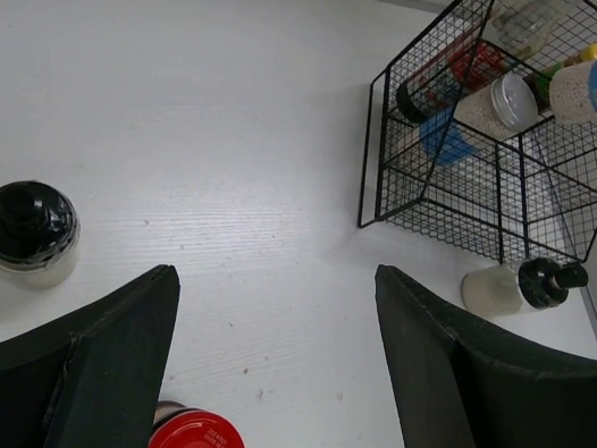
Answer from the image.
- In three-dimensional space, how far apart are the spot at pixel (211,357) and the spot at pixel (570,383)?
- 40.4 cm
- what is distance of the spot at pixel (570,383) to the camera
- 4.5 cm
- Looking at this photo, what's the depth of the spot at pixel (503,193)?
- 66.8 cm
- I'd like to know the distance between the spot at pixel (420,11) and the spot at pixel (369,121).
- 26.1 cm
